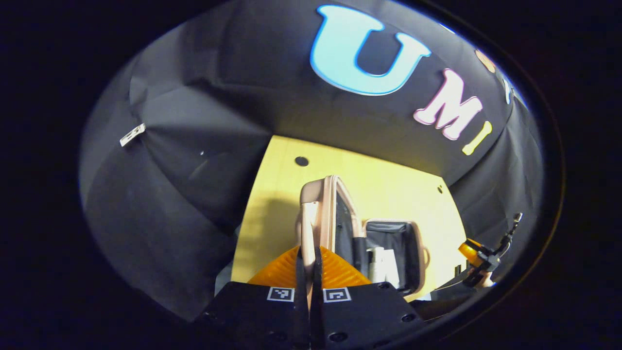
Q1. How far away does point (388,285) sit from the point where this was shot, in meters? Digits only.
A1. 0.062

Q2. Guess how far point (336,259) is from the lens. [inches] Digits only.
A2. 4.4

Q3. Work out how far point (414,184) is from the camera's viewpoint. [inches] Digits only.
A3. 27.9

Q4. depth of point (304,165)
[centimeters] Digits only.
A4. 58.3

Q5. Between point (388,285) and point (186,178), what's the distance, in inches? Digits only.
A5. 24.4

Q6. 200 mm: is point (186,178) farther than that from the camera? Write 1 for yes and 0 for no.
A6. 1

